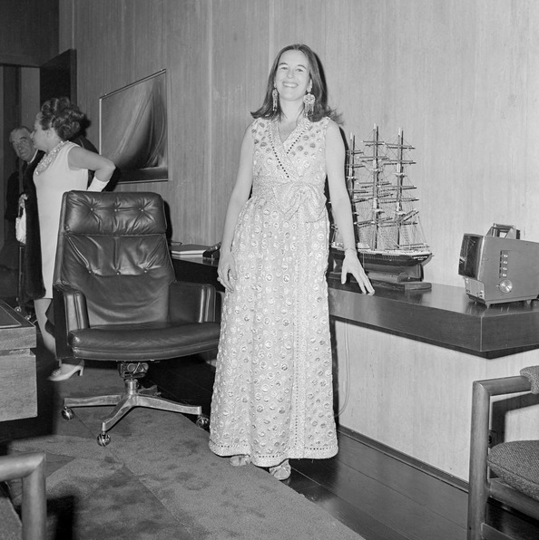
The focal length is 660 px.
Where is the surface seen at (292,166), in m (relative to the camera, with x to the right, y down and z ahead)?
(0.08, -0.38, 2.38)

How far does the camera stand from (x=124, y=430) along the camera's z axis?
2874 millimetres

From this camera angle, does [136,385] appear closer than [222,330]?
No

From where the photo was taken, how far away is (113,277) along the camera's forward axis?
3.33m

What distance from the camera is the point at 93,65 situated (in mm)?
5298

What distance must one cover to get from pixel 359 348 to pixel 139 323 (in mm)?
1091

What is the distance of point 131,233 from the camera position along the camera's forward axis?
3.35 meters

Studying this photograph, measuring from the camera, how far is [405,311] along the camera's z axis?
208cm

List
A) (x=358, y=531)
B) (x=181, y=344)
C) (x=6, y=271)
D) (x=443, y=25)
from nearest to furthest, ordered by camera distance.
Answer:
(x=358, y=531), (x=443, y=25), (x=181, y=344), (x=6, y=271)

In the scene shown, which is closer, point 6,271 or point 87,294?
point 87,294

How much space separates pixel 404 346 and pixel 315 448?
0.54 m

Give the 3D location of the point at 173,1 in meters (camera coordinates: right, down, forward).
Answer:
(-0.60, -1.69, 4.10)

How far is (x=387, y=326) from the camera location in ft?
7.11

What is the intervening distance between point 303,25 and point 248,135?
2.81 ft

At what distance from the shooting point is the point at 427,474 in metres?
2.47

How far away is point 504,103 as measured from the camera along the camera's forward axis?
84.9 inches

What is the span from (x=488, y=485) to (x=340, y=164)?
1255mm

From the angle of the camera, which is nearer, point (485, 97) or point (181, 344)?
point (485, 97)

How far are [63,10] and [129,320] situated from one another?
370 centimetres

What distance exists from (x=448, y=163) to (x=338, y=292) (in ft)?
2.03

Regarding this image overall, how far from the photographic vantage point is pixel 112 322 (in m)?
3.27

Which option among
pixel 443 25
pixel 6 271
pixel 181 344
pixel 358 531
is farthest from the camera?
pixel 6 271

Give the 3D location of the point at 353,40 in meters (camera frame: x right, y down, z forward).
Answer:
(0.36, -0.97, 2.76)
